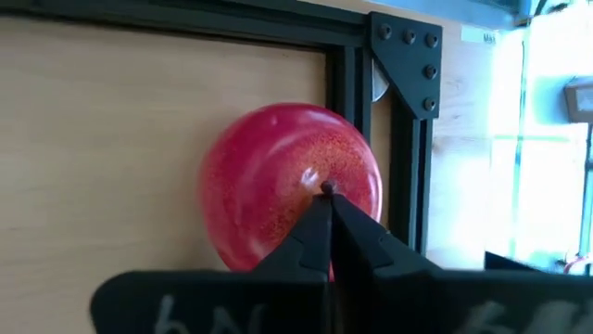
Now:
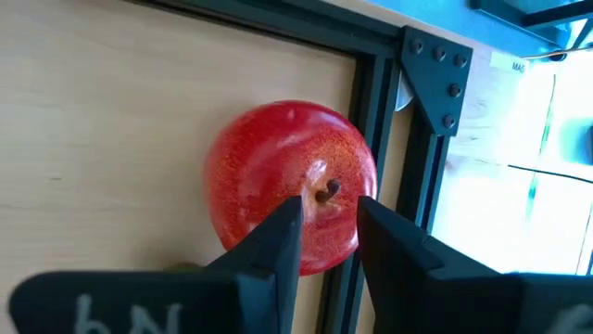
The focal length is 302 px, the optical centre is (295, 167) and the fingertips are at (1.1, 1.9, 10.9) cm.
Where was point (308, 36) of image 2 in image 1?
[269, 36]
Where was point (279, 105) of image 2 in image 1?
[260, 112]
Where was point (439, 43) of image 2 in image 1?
[407, 25]
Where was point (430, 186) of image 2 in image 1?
[420, 171]
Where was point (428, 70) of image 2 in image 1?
[400, 54]
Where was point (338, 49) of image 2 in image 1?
[304, 45]
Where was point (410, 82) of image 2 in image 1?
[384, 69]
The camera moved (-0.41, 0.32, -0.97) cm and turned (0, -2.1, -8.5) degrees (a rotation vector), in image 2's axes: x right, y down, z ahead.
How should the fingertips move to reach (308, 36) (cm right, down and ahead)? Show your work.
Match in image 1: (269, 36)
Lens distortion: small
With the camera's turn undone = (269, 36) rotated by (0, 2.1, 8.5) degrees = (300, 35)
Shift in x = 300 - 308 = -8 px, too small to triangulate
Depth ~ 15.9 cm
Right of the camera = (x - centre x) * depth / focal length = (308 - 295) * 15.9 / 302 = 0.7 cm
Down from the camera = (y - centre y) * depth / focal length = (36 - 167) * 15.9 / 302 = -6.9 cm
From the fingertips = (right, down, depth) - fingertips = (0.7, -6.9, 15.9) - (1.1, 1.9, 10.9) = (-0.4, -8.8, 5.0) cm
If I closed now, would that point be between the fingertips? no
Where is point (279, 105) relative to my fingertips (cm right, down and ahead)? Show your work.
Match in image 1: (260, 112)
Lens distortion: small
With the camera's turn undone = (260, 112) rotated by (0, 2.1, 8.5) degrees = (280, 108)
Shift in y = 108 - 105 = 3 px, too small to triangulate
Depth ~ 12.7 cm
Right of the camera = (x - centre x) * depth / focal length = (279 - 295) * 12.7 / 302 = -0.7 cm
Down from the camera = (y - centre y) * depth / focal length = (105 - 167) * 12.7 / 302 = -2.6 cm
From the fingertips = (right, down, depth) - fingertips = (-0.7, -2.6, 12.7) - (1.1, 1.9, 10.9) = (-1.8, -4.5, 1.8) cm
If I closed now, would that point be between the fingertips? no
